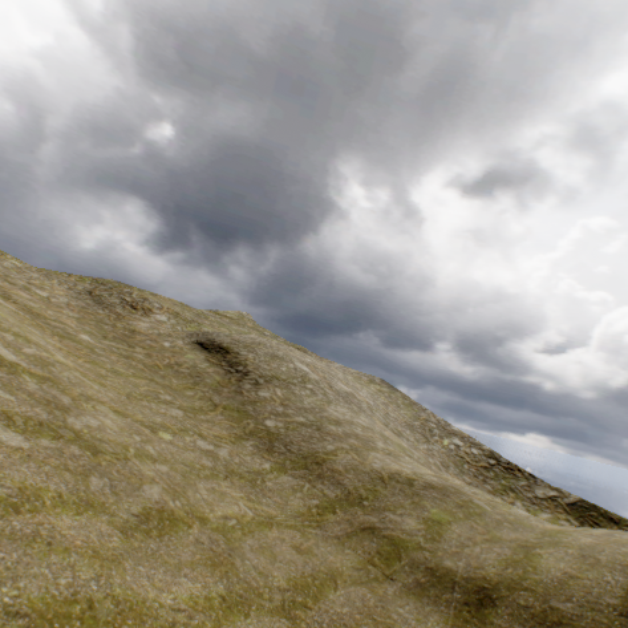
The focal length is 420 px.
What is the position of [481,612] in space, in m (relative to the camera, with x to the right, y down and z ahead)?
(4.45, 8.00, 10.75)

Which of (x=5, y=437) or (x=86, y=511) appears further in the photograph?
(x=5, y=437)

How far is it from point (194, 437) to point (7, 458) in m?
8.59

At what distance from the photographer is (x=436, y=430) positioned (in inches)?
1593

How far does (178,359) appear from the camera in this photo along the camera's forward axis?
28.1m

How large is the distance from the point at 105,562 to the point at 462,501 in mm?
13950

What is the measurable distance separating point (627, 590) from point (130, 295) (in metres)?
39.8

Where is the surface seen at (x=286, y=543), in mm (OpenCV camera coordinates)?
(-865, 7151, 12533)

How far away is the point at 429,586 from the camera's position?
11.9 metres

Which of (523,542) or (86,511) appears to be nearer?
(86,511)

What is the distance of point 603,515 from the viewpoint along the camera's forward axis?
105ft

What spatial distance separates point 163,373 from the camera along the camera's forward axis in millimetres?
24993

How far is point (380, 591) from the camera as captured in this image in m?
11.3

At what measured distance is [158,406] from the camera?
19.1 m

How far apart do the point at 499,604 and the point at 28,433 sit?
44.1 feet

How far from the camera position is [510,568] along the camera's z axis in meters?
12.3

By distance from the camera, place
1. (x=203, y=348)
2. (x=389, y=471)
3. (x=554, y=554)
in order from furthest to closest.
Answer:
1. (x=203, y=348)
2. (x=389, y=471)
3. (x=554, y=554)

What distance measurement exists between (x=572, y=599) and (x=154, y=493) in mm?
11802

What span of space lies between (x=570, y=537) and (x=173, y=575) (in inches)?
531

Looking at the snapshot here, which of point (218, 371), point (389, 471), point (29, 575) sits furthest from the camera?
point (218, 371)

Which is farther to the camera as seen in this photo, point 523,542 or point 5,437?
point 523,542

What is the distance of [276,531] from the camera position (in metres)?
13.1

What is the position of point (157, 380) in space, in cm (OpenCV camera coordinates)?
(-875, 382, 2326)
